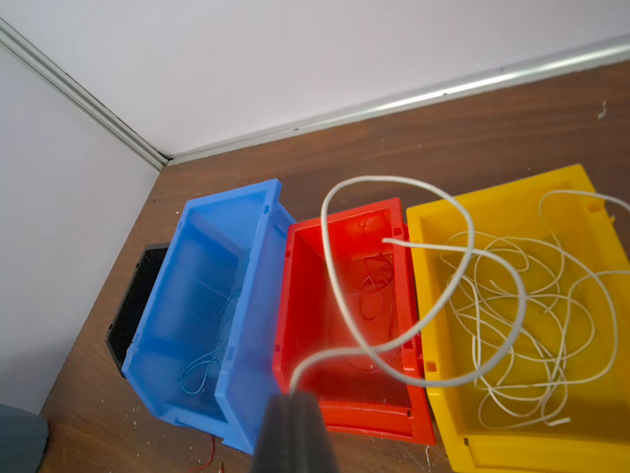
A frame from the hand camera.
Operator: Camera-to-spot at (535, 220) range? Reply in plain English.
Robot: I'd say 279 mm.
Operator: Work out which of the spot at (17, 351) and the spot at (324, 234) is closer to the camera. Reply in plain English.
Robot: The spot at (324, 234), I think.
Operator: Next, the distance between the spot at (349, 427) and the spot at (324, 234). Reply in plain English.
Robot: 163 mm
